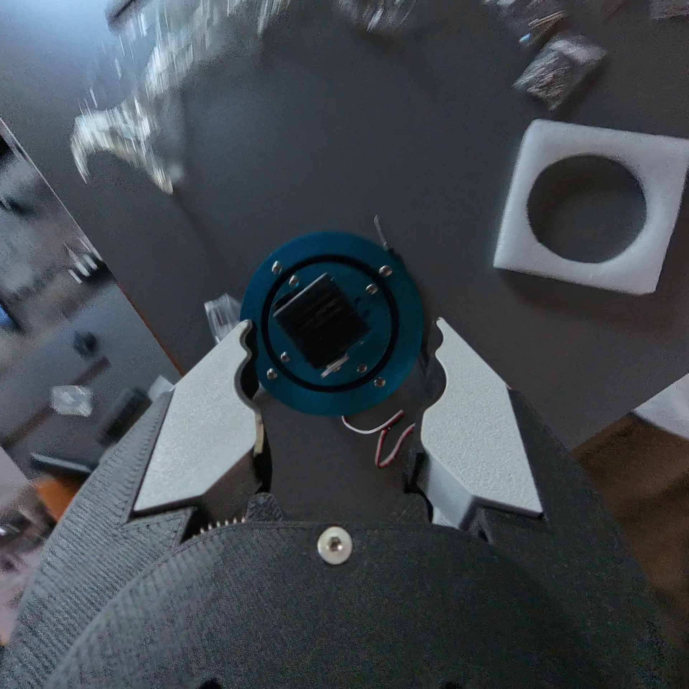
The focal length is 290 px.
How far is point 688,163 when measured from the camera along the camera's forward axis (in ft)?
0.712

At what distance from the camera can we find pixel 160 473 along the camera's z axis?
66 millimetres

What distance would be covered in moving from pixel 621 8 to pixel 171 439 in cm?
43.1

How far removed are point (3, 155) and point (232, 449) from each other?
1680 mm

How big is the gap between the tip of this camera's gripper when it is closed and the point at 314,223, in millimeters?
151

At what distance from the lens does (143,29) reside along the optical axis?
287 mm

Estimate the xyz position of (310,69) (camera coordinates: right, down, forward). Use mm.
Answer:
(-31, -254, 266)

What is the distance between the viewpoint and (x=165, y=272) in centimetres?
28.2

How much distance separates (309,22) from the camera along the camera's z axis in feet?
0.874

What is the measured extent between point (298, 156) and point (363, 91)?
81 millimetres

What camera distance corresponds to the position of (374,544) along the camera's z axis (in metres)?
0.050

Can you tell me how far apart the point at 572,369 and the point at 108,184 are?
1.526ft

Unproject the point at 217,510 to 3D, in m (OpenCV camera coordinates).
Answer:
(-0.028, 0.037, 0.064)

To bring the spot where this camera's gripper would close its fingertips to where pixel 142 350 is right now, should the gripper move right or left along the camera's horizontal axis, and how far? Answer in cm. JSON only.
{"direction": "left", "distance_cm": 55.7}

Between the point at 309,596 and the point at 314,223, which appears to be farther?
the point at 314,223

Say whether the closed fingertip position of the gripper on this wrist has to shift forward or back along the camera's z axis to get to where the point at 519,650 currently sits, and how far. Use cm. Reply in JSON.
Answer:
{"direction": "back", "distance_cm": 11.3}

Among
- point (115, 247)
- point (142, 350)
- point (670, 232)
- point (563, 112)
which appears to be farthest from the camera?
point (142, 350)

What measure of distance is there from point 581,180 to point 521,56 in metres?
0.117

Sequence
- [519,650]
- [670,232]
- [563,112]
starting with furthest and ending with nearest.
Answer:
[563,112], [670,232], [519,650]

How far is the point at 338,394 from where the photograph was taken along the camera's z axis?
7.32 inches

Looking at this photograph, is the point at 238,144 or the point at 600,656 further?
the point at 238,144

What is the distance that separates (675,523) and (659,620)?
0.412 m

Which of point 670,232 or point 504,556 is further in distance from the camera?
point 670,232

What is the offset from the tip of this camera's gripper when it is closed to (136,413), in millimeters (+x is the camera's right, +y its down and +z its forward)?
(-564, 202, 630)

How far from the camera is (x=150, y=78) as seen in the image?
27.8 centimetres

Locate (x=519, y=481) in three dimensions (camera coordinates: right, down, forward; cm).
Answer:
(3.8, 3.0, 6.4)

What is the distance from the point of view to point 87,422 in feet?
2.678
